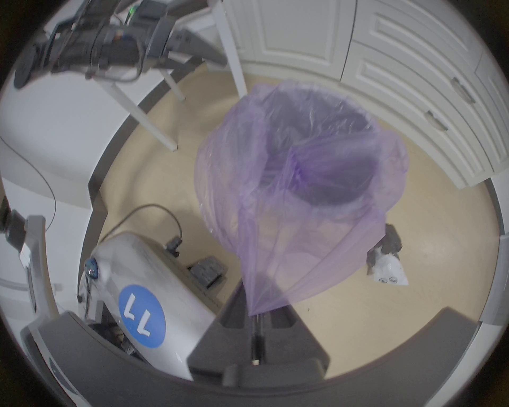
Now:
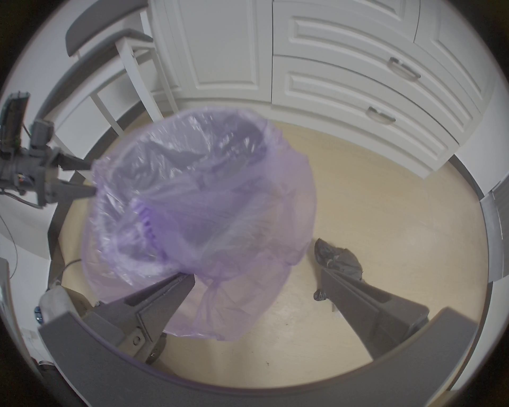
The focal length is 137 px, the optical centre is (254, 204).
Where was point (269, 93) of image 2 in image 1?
[340, 72]
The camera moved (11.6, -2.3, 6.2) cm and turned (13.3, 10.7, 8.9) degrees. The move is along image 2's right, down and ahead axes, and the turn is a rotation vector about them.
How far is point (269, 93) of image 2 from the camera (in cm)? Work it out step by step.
Same point in image 1: (340, 72)
Lens distortion: too large to triangulate
Depth ≈ 42.9 cm
